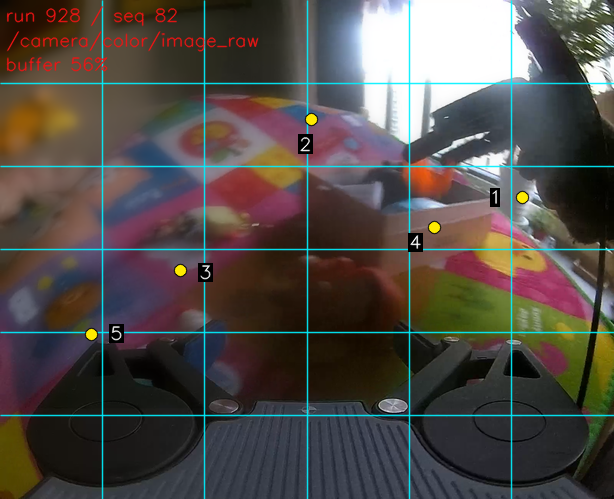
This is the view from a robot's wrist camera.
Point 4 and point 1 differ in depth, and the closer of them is point 4.
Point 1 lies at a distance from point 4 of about 1799 mm.
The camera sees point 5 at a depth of 198 mm.
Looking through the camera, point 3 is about 293 mm away.
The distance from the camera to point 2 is 645 mm.
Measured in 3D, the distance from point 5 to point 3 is 124 mm.
